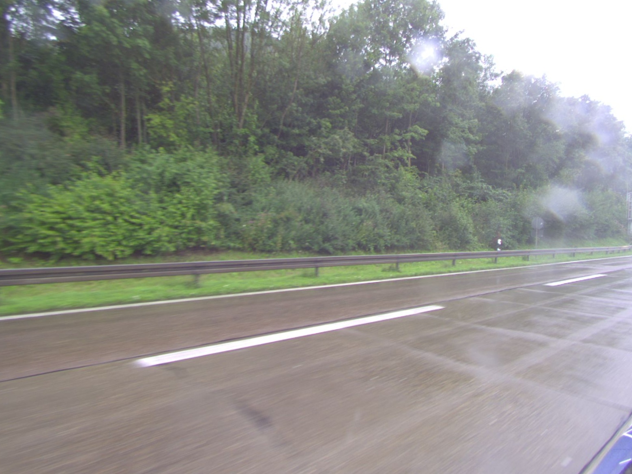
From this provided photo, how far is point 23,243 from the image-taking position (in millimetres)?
11659

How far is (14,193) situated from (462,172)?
37.6 m

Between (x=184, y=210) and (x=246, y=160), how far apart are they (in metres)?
6.44

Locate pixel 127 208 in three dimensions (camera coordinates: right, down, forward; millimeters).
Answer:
(-6251, -919, 13266)

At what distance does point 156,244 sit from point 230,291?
5.16 m

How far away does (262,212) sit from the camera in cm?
1782

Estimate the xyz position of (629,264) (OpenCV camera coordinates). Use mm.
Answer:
(16403, 1392, 21201)

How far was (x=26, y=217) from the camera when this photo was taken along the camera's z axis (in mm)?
11736

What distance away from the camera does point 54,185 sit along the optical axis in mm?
12361

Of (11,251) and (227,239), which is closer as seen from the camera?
(11,251)

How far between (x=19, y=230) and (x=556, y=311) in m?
13.9

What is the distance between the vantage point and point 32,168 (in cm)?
1302

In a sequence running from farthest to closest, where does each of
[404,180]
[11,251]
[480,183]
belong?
[480,183], [404,180], [11,251]

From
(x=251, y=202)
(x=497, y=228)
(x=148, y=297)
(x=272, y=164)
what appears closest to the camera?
(x=148, y=297)

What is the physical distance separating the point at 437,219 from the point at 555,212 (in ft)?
50.4

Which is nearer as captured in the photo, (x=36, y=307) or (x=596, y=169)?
(x=36, y=307)

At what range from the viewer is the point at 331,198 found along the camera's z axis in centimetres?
2155

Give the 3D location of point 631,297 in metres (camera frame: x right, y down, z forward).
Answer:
(7.77, 1.42, 9.97)

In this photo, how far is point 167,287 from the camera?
9702 mm

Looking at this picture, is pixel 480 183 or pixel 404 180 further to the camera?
pixel 480 183

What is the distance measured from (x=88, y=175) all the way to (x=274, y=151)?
12.3 m

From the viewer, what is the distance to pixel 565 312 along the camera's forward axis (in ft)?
26.3

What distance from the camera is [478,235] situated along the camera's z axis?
96.2 ft
